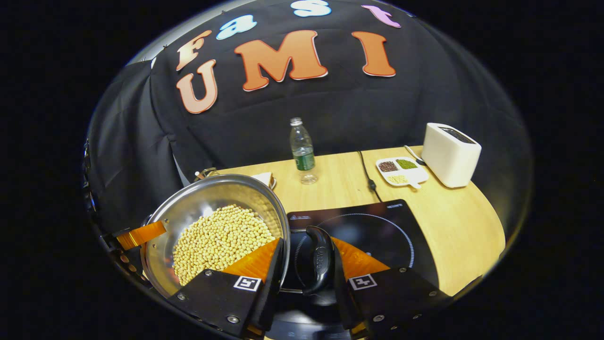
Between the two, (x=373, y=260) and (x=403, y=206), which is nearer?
(x=373, y=260)

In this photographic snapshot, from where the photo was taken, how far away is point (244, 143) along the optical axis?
70.6 centimetres

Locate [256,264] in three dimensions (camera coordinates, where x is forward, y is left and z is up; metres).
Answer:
(0.088, 0.034, -0.075)

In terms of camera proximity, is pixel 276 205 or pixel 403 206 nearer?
pixel 276 205

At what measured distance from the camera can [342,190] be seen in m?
0.433

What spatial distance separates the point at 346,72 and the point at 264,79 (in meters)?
0.341

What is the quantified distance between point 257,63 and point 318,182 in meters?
0.613

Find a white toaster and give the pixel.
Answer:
(450, 154)

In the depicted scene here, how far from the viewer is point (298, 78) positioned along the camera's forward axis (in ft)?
1.629

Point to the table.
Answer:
(453, 221)

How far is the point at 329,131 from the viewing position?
25.00 inches

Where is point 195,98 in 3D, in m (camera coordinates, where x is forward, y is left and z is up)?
(0.540, 0.566, 0.447)

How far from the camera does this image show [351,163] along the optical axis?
0.548 m

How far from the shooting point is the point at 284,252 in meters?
0.117

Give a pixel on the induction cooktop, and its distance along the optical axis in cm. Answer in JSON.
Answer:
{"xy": [373, 226], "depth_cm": 24.1}

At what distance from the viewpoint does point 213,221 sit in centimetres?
22.5

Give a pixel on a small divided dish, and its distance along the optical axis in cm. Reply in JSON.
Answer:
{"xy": [400, 171], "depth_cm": 41.7}

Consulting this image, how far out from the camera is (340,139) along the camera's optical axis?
652 millimetres

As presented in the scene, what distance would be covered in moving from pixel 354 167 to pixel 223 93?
686 millimetres

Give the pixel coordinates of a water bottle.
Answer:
(302,150)

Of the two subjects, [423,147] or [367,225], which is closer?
[367,225]

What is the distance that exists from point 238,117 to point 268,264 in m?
0.705
